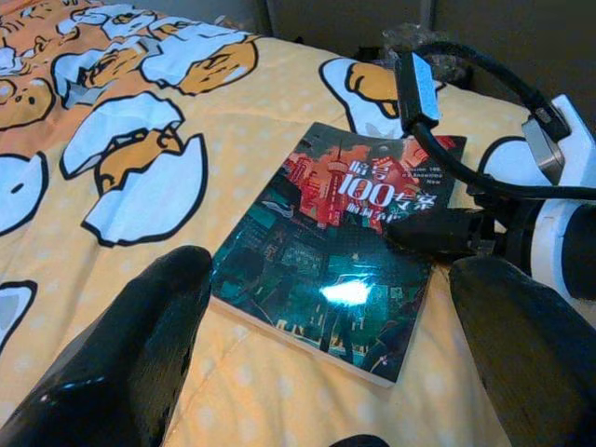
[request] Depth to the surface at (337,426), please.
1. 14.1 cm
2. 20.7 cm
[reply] 2.
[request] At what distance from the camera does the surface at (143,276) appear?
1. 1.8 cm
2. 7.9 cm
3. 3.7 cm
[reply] 2.
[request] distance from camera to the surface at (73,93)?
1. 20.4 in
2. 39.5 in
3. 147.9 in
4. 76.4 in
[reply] 1.
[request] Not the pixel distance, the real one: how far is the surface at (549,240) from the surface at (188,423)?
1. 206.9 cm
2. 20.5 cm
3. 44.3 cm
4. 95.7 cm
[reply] 2.
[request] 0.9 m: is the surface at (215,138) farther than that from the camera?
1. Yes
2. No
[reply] 2.
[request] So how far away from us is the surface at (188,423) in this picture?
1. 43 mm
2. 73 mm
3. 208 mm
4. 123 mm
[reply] 3.
